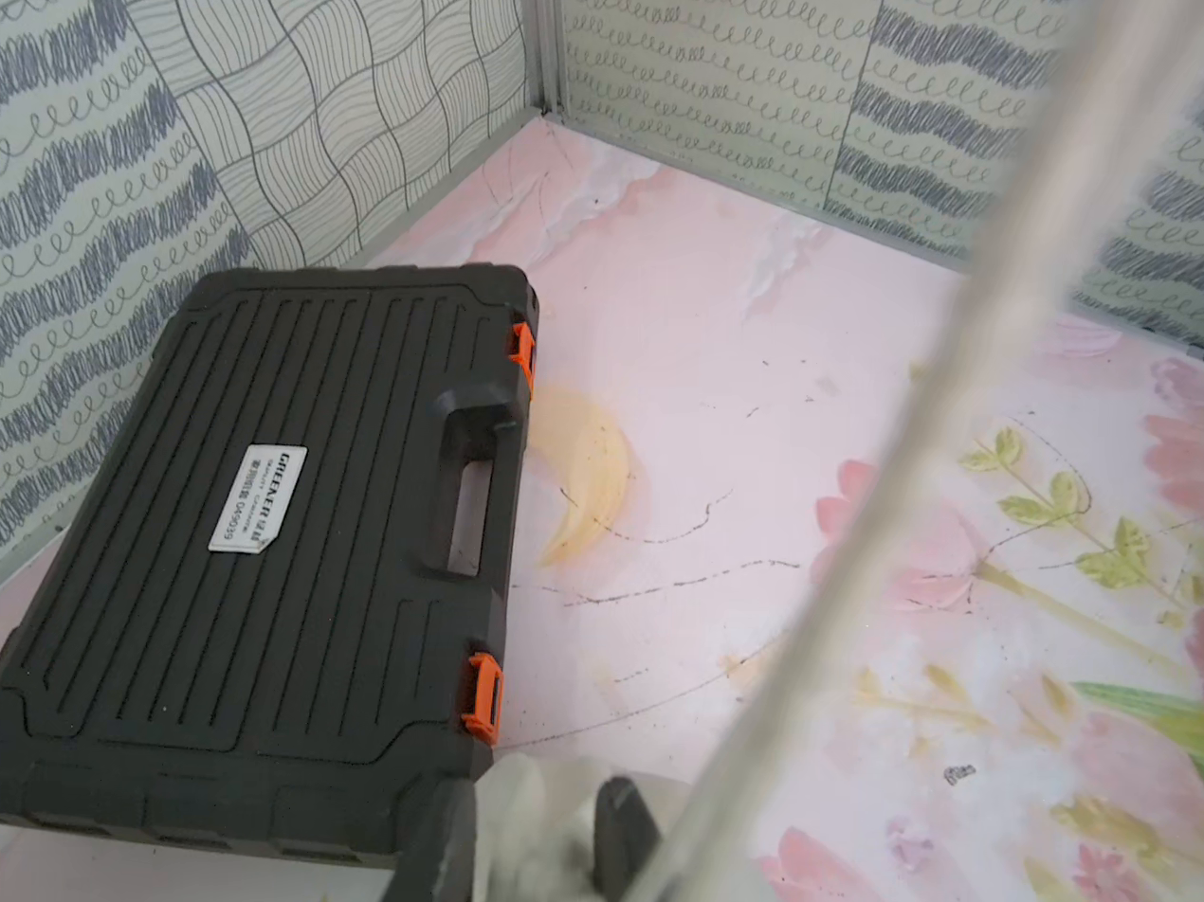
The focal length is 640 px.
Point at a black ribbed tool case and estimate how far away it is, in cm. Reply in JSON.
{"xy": [246, 680], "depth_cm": 33.1}
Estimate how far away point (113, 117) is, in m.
0.42
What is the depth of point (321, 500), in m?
0.39
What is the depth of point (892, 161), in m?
0.58
